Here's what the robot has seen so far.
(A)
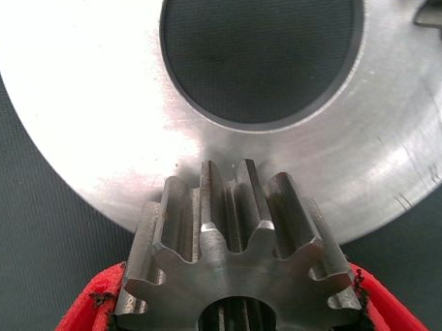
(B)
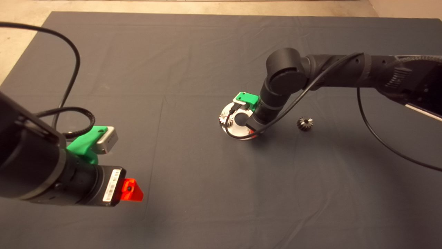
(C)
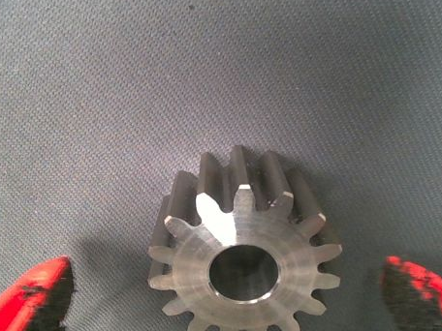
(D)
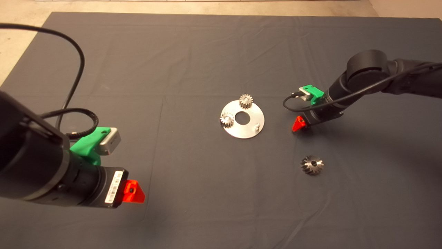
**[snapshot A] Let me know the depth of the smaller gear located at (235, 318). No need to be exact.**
Around 82 mm

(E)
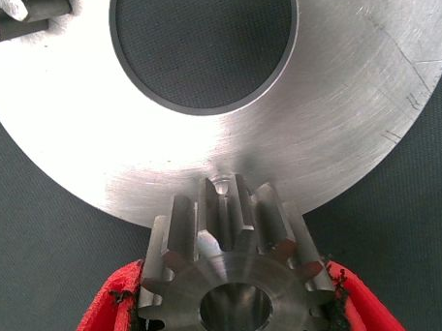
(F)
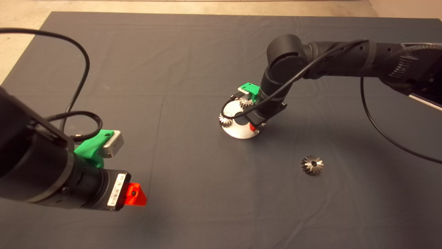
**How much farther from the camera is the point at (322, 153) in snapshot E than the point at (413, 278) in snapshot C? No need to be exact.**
28 mm

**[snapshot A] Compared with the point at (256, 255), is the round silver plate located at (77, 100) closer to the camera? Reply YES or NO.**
NO

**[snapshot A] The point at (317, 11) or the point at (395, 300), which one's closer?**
The point at (395, 300)

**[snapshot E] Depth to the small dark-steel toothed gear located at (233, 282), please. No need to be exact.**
Around 76 mm

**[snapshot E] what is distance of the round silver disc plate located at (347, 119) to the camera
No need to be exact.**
Around 111 mm

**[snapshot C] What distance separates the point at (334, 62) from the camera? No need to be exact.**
Around 91 mm

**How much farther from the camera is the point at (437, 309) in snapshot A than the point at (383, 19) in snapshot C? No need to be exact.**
56 mm

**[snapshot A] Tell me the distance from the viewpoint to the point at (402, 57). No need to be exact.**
Around 97 mm

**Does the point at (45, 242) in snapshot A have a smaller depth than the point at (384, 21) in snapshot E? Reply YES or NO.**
NO

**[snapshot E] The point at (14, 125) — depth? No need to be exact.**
Around 109 mm

